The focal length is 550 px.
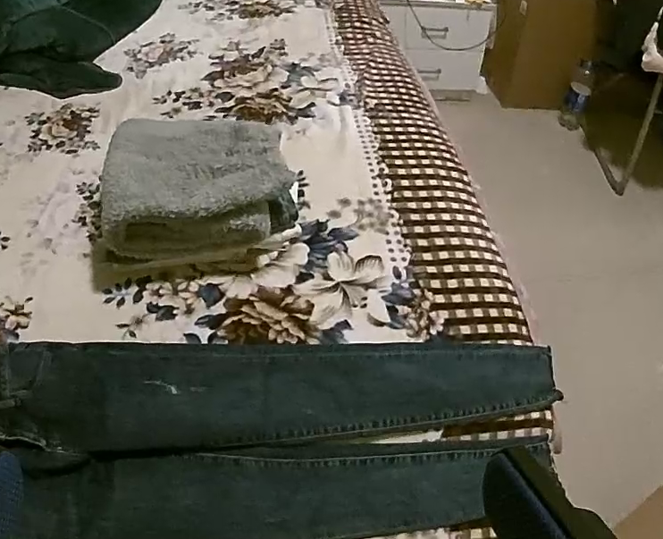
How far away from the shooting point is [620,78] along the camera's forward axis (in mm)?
1936

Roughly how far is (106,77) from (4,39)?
0.32 meters

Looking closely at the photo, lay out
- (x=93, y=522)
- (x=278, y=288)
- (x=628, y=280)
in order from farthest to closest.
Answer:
(x=628, y=280)
(x=278, y=288)
(x=93, y=522)

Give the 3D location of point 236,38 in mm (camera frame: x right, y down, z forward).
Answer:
(-250, -649, 1433)

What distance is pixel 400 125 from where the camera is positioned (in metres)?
1.19

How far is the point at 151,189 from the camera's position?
794mm

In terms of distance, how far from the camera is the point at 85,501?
654mm

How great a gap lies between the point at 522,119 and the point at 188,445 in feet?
6.29

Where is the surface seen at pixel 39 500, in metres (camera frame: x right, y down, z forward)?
(-0.403, 0.328, 0.647)

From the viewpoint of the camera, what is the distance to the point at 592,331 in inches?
58.41

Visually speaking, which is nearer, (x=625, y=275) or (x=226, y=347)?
(x=226, y=347)

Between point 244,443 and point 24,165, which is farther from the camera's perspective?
point 24,165

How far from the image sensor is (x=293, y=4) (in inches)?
63.04

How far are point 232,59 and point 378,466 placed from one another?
1.08 m

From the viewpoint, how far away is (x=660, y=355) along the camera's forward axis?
1448 mm

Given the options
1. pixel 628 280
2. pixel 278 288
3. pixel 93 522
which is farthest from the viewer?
pixel 628 280

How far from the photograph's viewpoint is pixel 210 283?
2.872ft

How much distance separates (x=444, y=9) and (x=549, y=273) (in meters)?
0.98

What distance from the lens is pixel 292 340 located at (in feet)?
2.68

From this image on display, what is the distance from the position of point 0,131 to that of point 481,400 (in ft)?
3.88

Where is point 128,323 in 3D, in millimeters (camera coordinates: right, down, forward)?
(-317, 84, 818)

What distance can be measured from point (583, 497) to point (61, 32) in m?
1.80

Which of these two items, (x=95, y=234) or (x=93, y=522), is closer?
(x=93, y=522)
